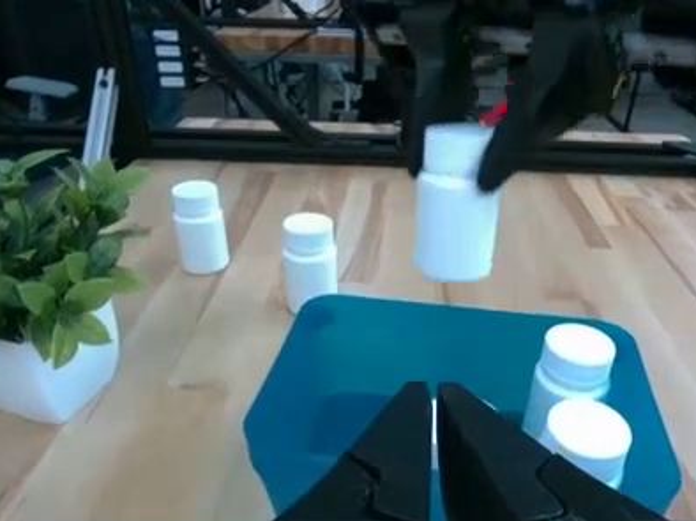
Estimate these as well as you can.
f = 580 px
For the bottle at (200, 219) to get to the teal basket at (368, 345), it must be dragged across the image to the right.
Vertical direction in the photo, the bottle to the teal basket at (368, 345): down.
